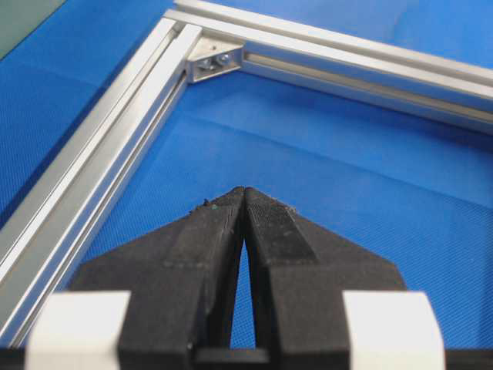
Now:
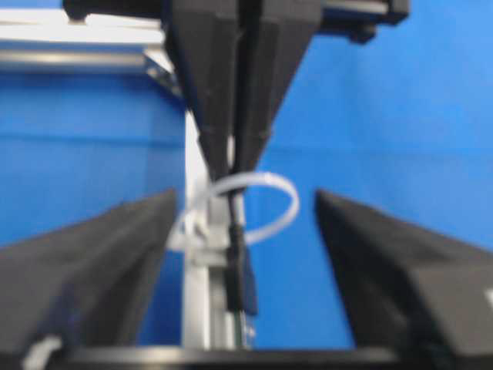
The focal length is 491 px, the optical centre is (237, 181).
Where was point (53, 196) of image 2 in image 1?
[414, 251]
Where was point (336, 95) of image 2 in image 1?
out of view
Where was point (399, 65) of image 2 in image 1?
out of view
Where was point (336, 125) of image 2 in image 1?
out of view
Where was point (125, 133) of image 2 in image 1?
[484, 199]
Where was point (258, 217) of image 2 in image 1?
out of view
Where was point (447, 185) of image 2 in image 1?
out of view
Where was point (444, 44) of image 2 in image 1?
out of view
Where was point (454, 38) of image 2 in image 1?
out of view
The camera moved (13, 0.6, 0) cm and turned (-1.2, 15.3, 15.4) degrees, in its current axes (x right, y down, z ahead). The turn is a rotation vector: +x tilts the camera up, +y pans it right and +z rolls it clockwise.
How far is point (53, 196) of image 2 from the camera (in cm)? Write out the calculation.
Match in image 1: (414, 251)
Lens distortion: small
With the camera's turn undone = (414, 251) rotated by (1.2, -15.3, -15.4) degrees = (287, 207)
Parallax in x = 287 - 53 = 234 px
Pixels from centre = 287 - 237 = 50 px
Depth = (focal length × move right - pixels from centre × move ahead) / parallax = (491 × 13 - 50 × 0) / 234 = (6383 - 0) / 234 = 6383 / 234 = 27.3 cm
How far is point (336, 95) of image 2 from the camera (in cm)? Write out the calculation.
Match in image 1: out of view, so can't triangulate
Estimated depth ≈ 34.6 cm
